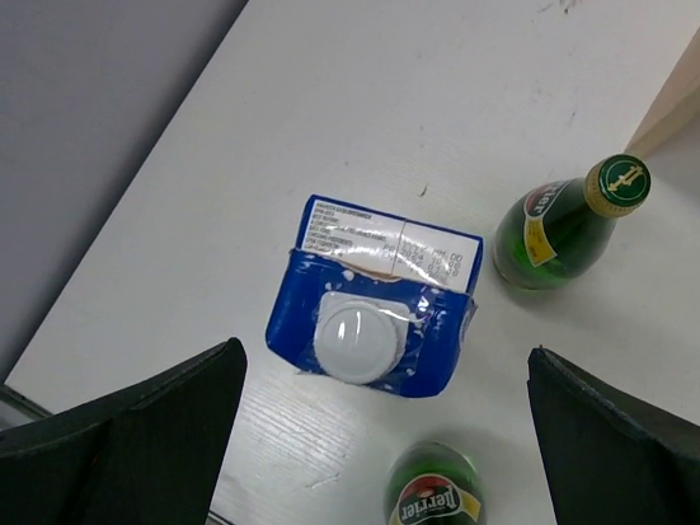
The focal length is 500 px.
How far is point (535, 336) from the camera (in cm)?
40.6
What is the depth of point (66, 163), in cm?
36.1
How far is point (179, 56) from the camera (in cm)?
41.4
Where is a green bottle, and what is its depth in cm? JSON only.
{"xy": [554, 233], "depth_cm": 28.4}
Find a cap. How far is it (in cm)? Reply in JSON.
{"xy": [616, 186], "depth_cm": 22.7}
